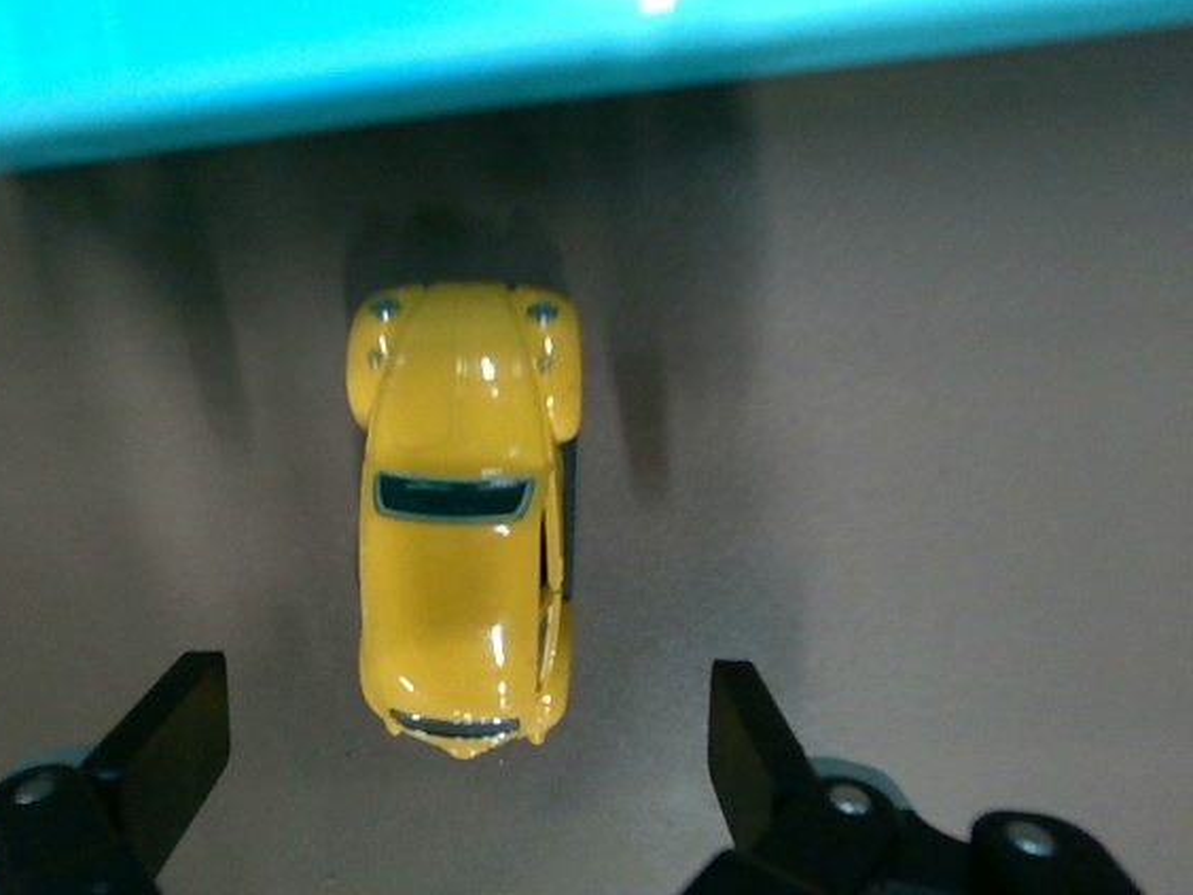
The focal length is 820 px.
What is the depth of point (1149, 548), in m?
0.18
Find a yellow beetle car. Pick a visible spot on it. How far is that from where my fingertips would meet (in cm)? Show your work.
Where the fingertips would meet: pixel (470, 705), depth ~ 16.4 cm
Yellow beetle car: pixel (458, 514), depth ~ 16.1 cm
Forward = object depth - fingertip depth = 16.1 - 16.4 = -0.3 cm
Right of the fingertips ~ -0.2 cm
Down from the fingertips ~ -3.9 cm
Straight-line distance = sqrt(forward**2 + right**2 + down**2) = sqrt((-0.3)**2 + (-0.2)**2 + (-3.9)**2) = 3.9 cm
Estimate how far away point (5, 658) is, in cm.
20.8
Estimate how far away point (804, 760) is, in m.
0.12
